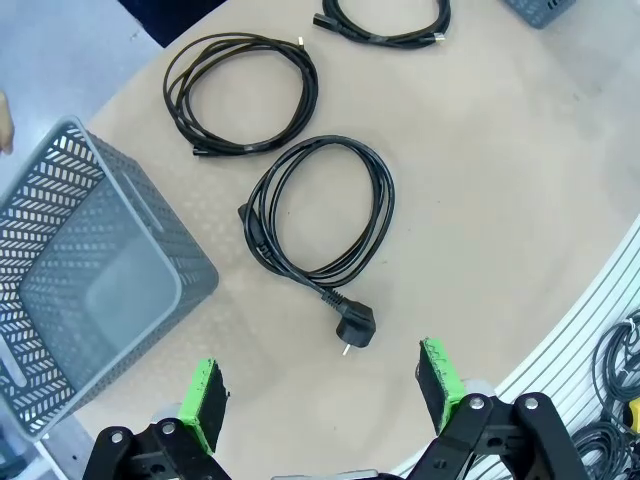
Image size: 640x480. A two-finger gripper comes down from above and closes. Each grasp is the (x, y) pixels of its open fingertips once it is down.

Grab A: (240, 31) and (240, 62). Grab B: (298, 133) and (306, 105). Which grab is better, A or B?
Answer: A

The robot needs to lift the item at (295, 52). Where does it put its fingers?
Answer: [[173, 135], [205, 114]]

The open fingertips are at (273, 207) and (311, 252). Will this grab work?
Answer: No

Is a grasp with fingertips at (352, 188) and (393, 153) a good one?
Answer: Yes

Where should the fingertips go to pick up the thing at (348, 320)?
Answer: [[277, 288], [309, 255]]

